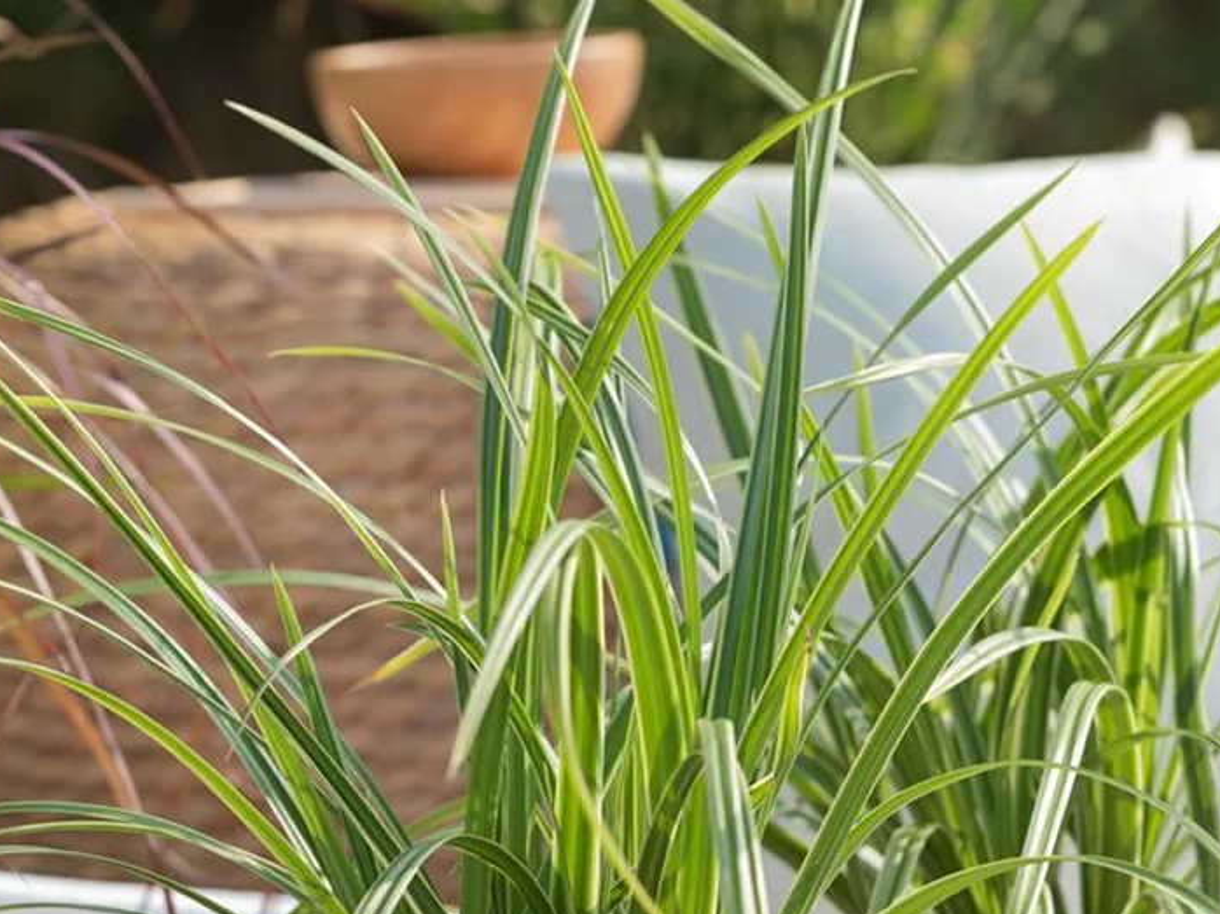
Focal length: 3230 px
The wicker basket at (285, 530) closer than 1.1 m to the lens? Answer yes or no.
No
Given the point at (810, 27) and the point at (458, 457), return the one farther from the camera. Answer in a sentence.
From the camera's viewpoint, the farther of the point at (810, 27) and the point at (458, 457) is the point at (810, 27).
What distance is the terracotta bowl from the camera at? Answer in a sentence.
In this image, the depth of the terracotta bowl is roughly 2.0 m.
please estimate depth for the point at (315, 224)
Answer in a sentence.
The range from the camera to the point at (315, 224) is 2.0 m.
Determine whether the point at (778, 705) is positioned at a distance of less than 0.52 m from the camera. Answer yes or no.
No
